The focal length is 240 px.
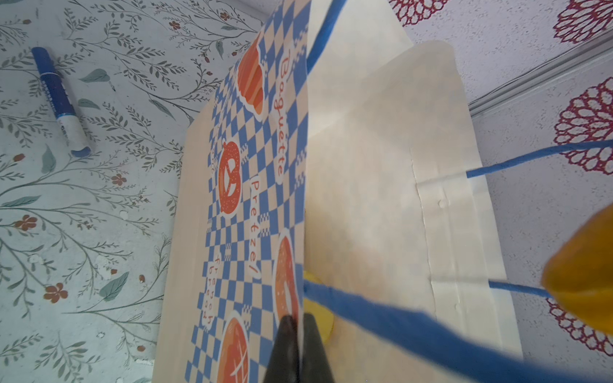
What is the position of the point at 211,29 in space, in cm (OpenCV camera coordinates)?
(-16.4, -26.0, 41.1)

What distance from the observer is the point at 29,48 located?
0.924 ft

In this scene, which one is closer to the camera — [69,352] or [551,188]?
[69,352]

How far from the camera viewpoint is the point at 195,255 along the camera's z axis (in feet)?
0.69

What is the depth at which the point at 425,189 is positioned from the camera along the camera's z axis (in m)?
0.25

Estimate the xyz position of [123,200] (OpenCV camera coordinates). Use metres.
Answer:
(-0.227, 0.010, 0.296)

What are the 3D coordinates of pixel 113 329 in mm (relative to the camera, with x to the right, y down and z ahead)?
(-214, 144, 266)

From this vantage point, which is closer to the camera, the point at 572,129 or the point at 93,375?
the point at 93,375

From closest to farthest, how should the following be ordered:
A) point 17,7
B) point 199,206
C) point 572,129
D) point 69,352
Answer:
point 199,206, point 69,352, point 17,7, point 572,129

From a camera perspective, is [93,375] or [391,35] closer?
[391,35]

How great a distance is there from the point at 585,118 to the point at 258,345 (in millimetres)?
860

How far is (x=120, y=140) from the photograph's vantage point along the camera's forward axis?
30.8 centimetres

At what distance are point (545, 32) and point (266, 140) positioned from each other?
769 millimetres

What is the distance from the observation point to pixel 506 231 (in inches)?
27.70

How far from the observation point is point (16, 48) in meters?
0.28

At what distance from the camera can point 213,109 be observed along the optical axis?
20.8cm

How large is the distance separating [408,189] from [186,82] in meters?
0.35

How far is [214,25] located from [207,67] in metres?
0.09

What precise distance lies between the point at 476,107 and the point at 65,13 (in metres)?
0.98

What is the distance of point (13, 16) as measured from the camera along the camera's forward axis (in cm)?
28.0

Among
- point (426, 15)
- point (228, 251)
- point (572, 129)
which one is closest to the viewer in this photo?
point (228, 251)

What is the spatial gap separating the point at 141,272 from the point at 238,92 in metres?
0.25

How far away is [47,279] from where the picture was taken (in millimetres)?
248
